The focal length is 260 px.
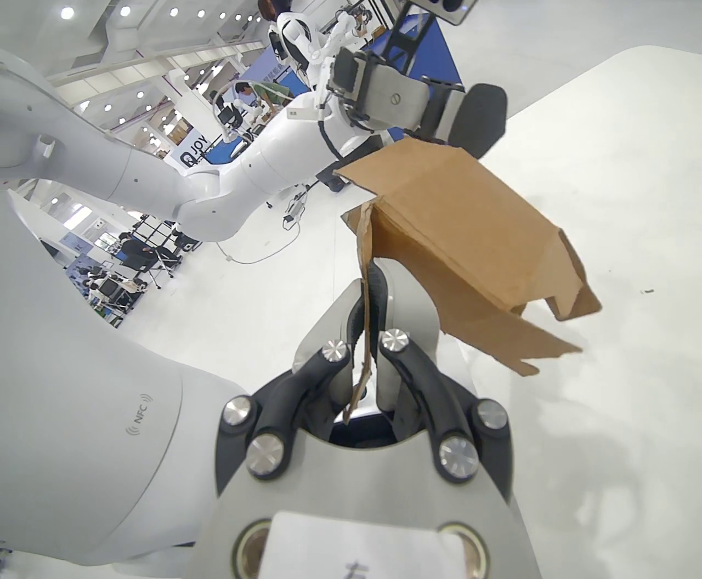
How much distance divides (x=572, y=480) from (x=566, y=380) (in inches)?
3.55

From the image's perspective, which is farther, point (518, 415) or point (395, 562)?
point (518, 415)

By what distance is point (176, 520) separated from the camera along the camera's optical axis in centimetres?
23.0

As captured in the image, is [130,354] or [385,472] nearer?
[385,472]

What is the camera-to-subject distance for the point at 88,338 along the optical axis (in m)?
0.225

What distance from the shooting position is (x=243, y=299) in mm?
2368

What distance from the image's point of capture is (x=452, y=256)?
11.4 centimetres

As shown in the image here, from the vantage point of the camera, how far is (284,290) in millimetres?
2042

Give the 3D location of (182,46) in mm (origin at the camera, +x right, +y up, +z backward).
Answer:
(-3803, 4878, -5037)

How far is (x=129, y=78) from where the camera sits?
4.264m

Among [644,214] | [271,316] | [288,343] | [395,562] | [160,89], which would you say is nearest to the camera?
[395,562]

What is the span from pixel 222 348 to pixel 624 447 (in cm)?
234.0

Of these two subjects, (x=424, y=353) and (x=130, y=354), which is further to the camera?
(x=130, y=354)

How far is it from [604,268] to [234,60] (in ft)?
25.654

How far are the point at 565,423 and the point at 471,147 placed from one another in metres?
0.273

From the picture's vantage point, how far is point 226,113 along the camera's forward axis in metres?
3.731

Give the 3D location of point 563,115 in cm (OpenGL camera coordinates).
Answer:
(38.7, 31.5, -49.0)

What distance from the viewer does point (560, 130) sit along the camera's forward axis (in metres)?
0.474

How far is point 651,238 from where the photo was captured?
0.293m

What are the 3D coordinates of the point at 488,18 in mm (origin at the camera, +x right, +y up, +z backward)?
(1650, 3407, -3243)

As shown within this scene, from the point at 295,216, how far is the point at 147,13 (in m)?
5.029

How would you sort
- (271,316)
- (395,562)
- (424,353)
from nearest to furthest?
(395,562) < (424,353) < (271,316)

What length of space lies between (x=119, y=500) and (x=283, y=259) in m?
2.245
